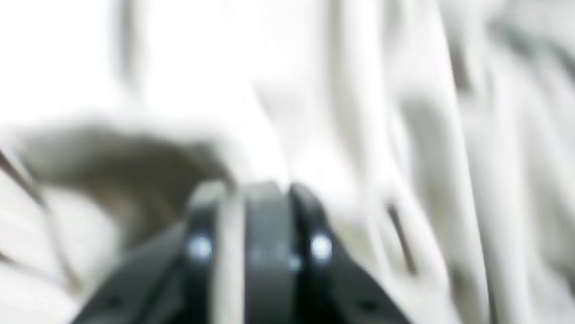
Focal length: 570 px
The spot at pixel x=513, y=68 is at a depth of 278mm.
Of the spot at pixel x=441, y=205 and the spot at pixel x=49, y=252, the more remote from the camera is the spot at pixel x=441, y=205.
Measured point to point, the spot at pixel x=49, y=252 and the spot at pixel x=199, y=258 are 105mm apart.
Measured point to point, the spot at pixel x=302, y=257 and the spot at pixel x=441, y=205 are 155mm apart.
The camera sees the spot at pixel x=199, y=258 at a depth of 95mm.
Given the spot at pixel x=335, y=110 and the spot at pixel x=302, y=257, the farther one from the lens is the spot at pixel x=335, y=110.
From the look of it, the spot at pixel x=549, y=270 is 258mm from the camera.
The real-world distance between the spot at pixel x=549, y=270 and the spot at pixel x=335, y=110 is approximately 122mm.
